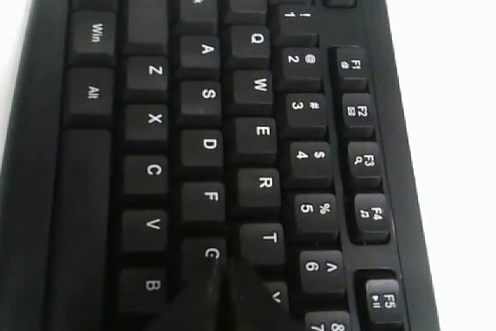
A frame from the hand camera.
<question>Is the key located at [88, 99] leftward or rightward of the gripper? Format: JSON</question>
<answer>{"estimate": "left"}</answer>
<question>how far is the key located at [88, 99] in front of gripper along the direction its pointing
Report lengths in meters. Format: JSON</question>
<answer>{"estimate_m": 0.051}</answer>
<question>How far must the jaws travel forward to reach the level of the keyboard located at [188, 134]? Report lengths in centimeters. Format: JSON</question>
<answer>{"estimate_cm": 4.5}</answer>
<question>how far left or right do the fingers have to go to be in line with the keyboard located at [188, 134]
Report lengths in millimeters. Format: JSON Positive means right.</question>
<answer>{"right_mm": -11}</answer>
